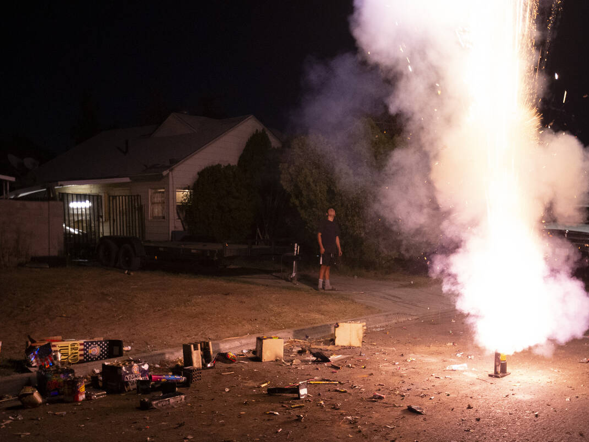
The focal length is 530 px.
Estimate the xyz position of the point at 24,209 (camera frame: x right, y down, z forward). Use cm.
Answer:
(-725, -30, 1449)

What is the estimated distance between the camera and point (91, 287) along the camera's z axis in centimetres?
1069

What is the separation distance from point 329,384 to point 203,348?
175 centimetres

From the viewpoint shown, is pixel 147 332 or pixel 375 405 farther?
pixel 147 332

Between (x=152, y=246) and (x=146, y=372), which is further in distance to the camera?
(x=152, y=246)

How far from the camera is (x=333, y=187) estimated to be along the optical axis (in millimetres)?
15928

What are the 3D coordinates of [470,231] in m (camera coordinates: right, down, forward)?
(3.30, 0.20, 9.95)

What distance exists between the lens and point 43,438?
443cm

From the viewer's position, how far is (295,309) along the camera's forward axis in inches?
398

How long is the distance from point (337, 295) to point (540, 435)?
7.67 meters

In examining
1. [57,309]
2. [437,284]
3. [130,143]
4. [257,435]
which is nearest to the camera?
[257,435]

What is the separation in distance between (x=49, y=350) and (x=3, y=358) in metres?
0.65

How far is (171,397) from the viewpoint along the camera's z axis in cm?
528

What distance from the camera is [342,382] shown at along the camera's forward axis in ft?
19.9

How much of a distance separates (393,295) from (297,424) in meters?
8.28

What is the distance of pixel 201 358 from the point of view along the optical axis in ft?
21.8

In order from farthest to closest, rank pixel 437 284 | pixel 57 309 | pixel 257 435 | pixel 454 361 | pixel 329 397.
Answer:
pixel 437 284 > pixel 57 309 > pixel 454 361 > pixel 329 397 > pixel 257 435

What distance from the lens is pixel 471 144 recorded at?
31.0ft

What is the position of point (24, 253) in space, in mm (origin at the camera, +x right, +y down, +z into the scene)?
(-7091, 863, 14209)

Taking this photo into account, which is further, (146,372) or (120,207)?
(120,207)

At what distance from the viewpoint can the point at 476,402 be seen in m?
5.27

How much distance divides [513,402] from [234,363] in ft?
11.3

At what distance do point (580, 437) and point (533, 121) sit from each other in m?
5.91
